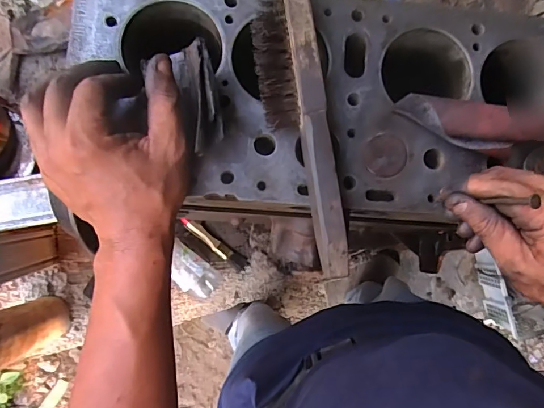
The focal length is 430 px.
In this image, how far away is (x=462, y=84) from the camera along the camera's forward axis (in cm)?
37.5

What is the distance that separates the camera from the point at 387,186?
349 millimetres

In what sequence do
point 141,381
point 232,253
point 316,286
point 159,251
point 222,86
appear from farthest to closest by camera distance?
point 316,286
point 232,253
point 222,86
point 159,251
point 141,381

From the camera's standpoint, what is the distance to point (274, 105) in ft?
1.070

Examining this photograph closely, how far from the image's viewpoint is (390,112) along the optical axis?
1.156 feet

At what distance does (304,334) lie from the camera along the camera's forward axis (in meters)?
0.484

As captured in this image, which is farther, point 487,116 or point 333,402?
point 487,116

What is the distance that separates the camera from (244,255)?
875mm

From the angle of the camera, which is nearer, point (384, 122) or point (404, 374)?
point (404, 374)

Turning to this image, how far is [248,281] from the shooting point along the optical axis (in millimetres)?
934

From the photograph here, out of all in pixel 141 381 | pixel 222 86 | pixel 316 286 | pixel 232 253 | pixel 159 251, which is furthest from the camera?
pixel 316 286

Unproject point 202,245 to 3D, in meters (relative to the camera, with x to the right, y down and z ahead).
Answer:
(-0.140, 0.084, 0.880)

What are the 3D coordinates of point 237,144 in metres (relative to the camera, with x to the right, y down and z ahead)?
(-0.027, -0.047, 0.344)

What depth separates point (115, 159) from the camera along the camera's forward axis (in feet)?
0.914

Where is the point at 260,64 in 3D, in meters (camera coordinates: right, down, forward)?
(-0.009, -0.106, 0.328)

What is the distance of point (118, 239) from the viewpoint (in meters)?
0.303

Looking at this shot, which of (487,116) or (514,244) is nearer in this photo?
(514,244)

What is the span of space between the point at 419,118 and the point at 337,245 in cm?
13.3

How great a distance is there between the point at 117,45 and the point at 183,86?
0.069 metres

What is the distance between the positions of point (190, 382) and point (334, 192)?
3.870ft

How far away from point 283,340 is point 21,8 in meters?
0.816

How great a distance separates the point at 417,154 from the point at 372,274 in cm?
98.0

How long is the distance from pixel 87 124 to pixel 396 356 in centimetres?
26.5
